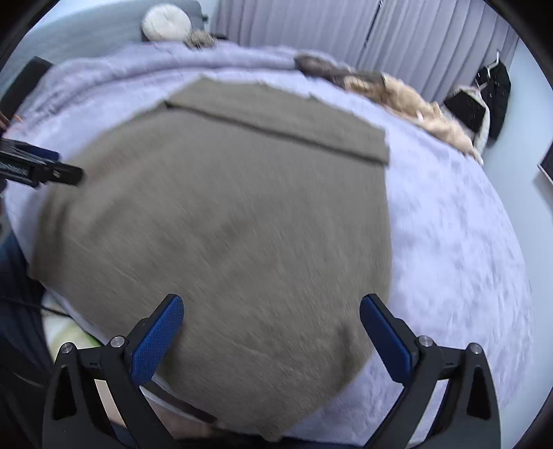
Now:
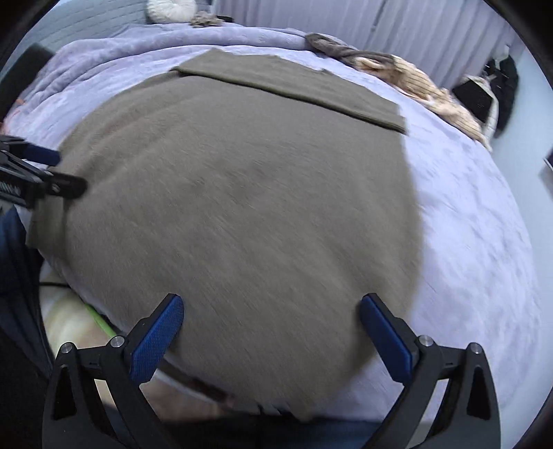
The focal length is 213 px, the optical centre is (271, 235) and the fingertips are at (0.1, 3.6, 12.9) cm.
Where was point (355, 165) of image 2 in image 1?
[326, 211]
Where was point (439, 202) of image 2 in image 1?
[417, 239]
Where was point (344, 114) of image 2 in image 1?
[324, 148]
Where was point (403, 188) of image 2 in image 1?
[376, 232]
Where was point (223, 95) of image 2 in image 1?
[204, 133]
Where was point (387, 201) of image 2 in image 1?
[356, 249]
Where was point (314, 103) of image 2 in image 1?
[293, 138]
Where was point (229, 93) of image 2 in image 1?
[211, 130]
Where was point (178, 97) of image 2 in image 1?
[162, 138]
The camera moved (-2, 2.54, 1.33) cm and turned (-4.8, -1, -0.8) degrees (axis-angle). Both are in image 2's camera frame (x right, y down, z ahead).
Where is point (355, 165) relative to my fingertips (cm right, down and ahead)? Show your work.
In image 1: (326, 211)
Lens distortion: too large to triangulate
Estimated depth: about 16.9 cm
Right of the camera: about 7.3 cm
Down from the camera: about -6.2 cm
Offset = (right, down, depth) - fingertips = (7.3, -6.2, 16.9) - (0.1, 3.6, 12.9) = (7.2, -9.8, 4.0) cm
Is that point where the fingertips would close? no
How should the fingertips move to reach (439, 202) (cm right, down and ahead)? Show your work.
In image 1: (417, 239)
Lens distortion: too large to triangulate
Estimated depth: about 17.3 cm
Right of the camera: about 18.1 cm
Down from the camera: about -3.6 cm
Offset = (right, down, depth) - fingertips = (18.1, -3.6, 17.3) - (0.1, 3.6, 12.9) = (18.0, -7.2, 4.4) cm
Is that point where the fingertips would close? no
